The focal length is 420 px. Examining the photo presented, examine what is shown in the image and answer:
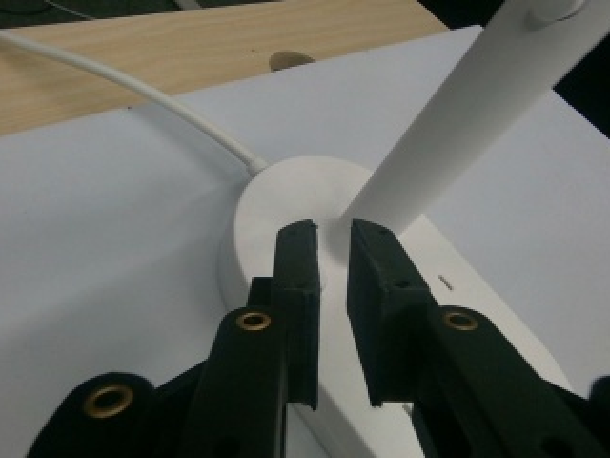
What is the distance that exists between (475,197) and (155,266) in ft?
0.686

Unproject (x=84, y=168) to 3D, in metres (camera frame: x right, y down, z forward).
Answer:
(-0.100, -0.027, 0.184)

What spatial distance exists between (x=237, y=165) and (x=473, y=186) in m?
0.164

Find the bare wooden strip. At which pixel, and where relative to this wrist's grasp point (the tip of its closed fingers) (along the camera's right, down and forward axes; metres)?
(33, 94), offset (-0.155, -0.081, 0.106)

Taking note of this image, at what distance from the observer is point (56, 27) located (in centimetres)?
25.3

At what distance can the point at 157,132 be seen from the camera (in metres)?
0.209

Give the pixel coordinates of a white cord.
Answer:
[84, 62]

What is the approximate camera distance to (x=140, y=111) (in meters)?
0.213

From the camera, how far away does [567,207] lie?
0.313 metres

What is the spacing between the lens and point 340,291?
16.0 cm

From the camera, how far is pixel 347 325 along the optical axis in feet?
0.503

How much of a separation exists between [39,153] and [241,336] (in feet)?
0.539

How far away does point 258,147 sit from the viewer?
0.232 meters

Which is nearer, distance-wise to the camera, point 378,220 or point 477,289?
point 378,220

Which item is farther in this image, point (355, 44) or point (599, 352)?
point (355, 44)

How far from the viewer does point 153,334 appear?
15.6 centimetres

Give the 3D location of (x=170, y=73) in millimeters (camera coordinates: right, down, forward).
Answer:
(-88, -102, 268)

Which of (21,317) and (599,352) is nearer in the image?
(21,317)

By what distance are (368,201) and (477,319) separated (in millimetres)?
75
